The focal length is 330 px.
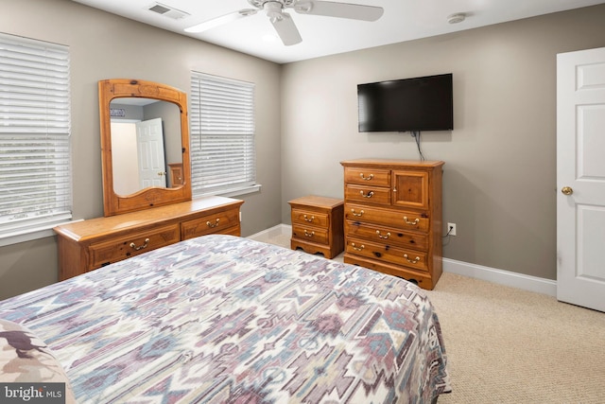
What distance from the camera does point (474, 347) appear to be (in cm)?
229

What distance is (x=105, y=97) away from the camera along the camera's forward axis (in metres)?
2.73

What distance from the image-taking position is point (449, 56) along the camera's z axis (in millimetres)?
3334

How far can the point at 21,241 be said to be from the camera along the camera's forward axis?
7.75 ft

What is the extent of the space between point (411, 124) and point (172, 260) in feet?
9.00

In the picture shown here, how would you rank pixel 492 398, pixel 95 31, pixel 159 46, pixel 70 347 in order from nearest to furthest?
pixel 70 347, pixel 492 398, pixel 95 31, pixel 159 46

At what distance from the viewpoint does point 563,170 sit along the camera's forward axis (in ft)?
8.96

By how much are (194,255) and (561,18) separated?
11.4 feet

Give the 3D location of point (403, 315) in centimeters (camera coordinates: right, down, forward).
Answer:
(41, 46, 133)

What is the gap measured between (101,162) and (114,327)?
2008 millimetres

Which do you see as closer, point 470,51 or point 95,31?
point 95,31

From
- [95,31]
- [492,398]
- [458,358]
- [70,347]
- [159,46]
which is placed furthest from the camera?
[159,46]

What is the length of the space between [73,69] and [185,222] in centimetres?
146

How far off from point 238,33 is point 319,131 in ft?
5.19

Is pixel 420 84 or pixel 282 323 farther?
pixel 420 84

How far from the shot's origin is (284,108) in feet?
15.5

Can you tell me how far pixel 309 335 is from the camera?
1168 millimetres

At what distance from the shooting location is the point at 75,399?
2.67ft

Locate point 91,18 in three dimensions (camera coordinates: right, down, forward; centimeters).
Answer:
(-169, -147, 264)

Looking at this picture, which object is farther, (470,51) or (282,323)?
(470,51)

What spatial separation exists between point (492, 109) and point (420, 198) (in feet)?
3.64

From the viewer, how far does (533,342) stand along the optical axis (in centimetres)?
232

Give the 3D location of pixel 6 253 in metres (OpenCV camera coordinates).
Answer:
(-2.08, 0.36, 2.31)
